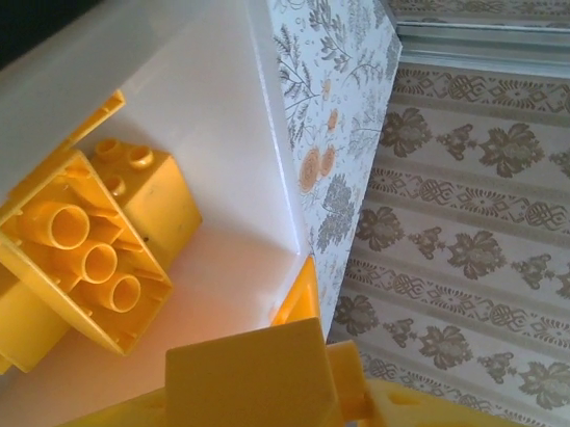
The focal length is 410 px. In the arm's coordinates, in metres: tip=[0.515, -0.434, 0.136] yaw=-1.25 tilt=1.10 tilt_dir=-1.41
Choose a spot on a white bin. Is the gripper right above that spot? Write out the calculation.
White bin: at (216, 114)
Where the gripper would land: (64, 305)
Gap right in the image ~ 0.049 m
Gap up in the image ~ 0.048 m
Image right, in the arm's axes = (cos(yaw), sin(yaw)) = (cos(-1.25), sin(-1.25)) = (0.315, -0.949)
Image up, in the arm's axes = (-sin(yaw), cos(yaw)) = (0.949, 0.315)
Move = gap right * image right + gap up * image up = 0.049 * (0.315, -0.949) + 0.048 * (0.949, 0.315) = (0.061, -0.031) m
Goal = tip + move = (0.515, -0.434) + (0.061, -0.031) = (0.576, -0.465) m
Distance to move = sqrt(0.061**2 + (-0.031)**2) = 0.068 m
Lined up (within 0.02 m)? 0.068 >= 0.02, so no
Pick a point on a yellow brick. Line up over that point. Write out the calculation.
Yellow brick: at (248, 400)
Where the gripper would land: (64, 305)
Gap right in the image ~ -0.016 m (measured in the arm's xy plane; from this camera angle, the point appears right of the landing spot)
Gap up in the image ~ 0.020 m (measured in the arm's xy plane; from this camera angle, the point appears below the landing spot)
Image right, in the arm's axes = (cos(yaw), sin(yaw)) = (cos(-1.25), sin(-1.25)) = (0.315, -0.949)
Image up, in the arm's axes = (-sin(yaw), cos(yaw)) = (0.949, 0.315)
Move = gap right * image right + gap up * image up = -0.016 * (0.315, -0.949) + 0.020 * (0.949, 0.315) = (0.014, 0.021) m
Goal = tip + move = (0.515, -0.434) + (0.014, 0.021) = (0.529, -0.413) m
Distance to move = sqrt(0.014**2 + 0.021**2) = 0.025 m
Already lined up (within 0.02 m)? 0.025 >= 0.02, so no
